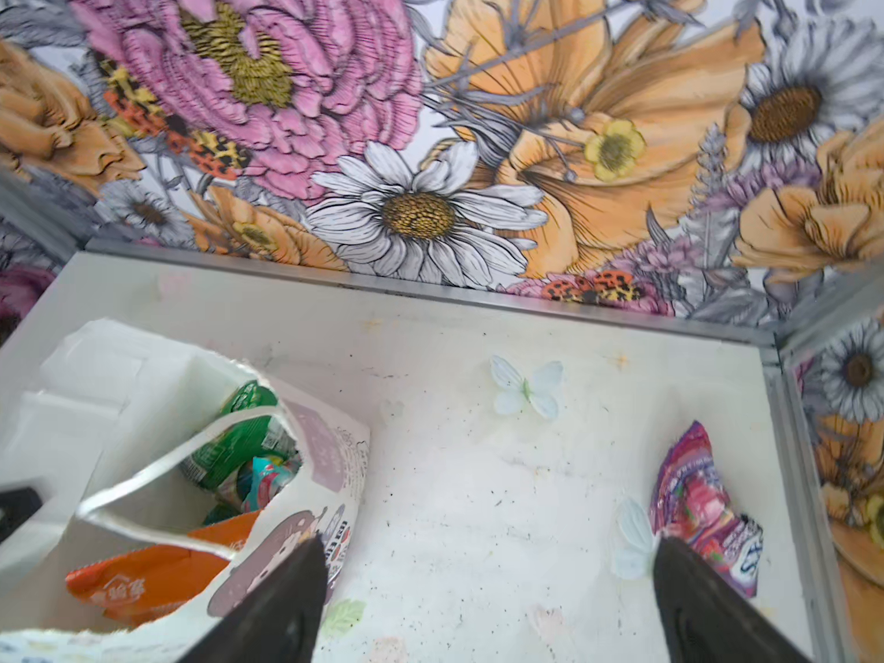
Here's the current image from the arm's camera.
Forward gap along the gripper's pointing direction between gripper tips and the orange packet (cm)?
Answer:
9.6
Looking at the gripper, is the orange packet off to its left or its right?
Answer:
left
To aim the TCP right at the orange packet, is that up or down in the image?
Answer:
down
